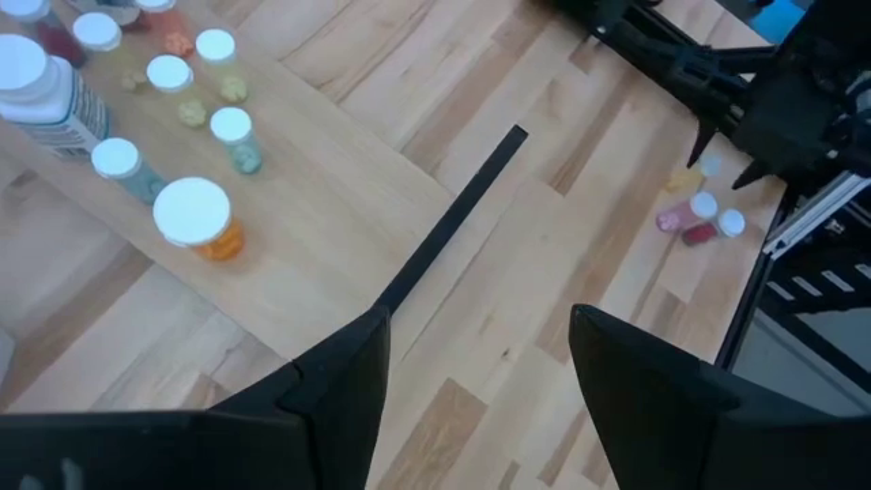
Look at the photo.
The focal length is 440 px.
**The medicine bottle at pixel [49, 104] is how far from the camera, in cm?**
28.3 cm

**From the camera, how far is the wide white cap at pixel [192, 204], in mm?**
284 mm

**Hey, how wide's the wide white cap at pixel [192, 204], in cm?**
4.7 cm

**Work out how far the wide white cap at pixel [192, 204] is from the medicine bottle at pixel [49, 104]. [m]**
0.113 m

